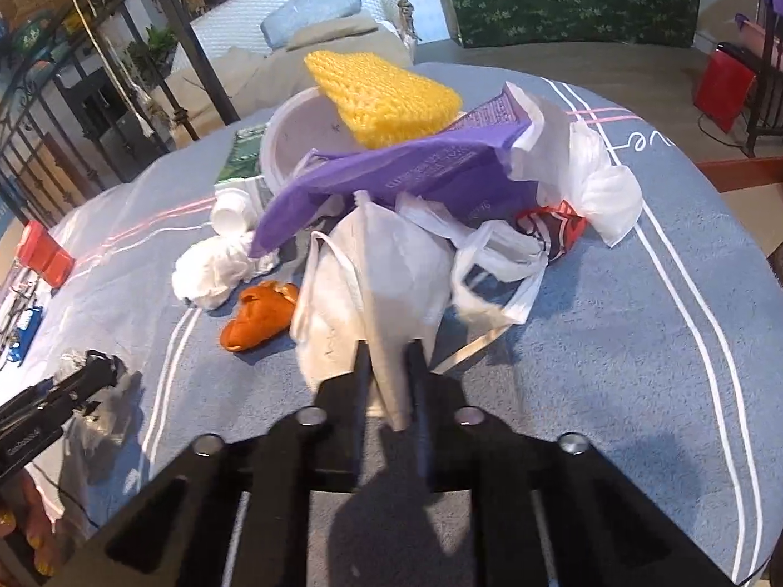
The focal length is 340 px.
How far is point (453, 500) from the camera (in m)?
0.108
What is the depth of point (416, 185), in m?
0.129
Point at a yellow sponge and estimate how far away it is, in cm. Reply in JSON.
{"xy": [387, 104], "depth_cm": 15.6}
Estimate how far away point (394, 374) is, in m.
0.106
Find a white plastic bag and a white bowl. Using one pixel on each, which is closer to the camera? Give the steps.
White plastic bag: at (375, 285), depth ≈ 11.4 cm
White bowl: at (307, 122), depth ≈ 19.6 cm
Comparison: 11.4 < 19.6
Closer: white plastic bag
